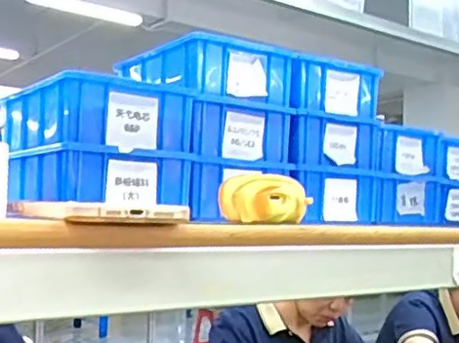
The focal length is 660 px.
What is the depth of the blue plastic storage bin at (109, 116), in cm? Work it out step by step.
Edges: (3, 109), (192, 109)
True span: about 18.1 cm
Span in pixels = 192 - 3 = 189 px
Distance from the camera = focal length * true span / span in pixels = 660 * 18.1 / 189 = 63.2 cm
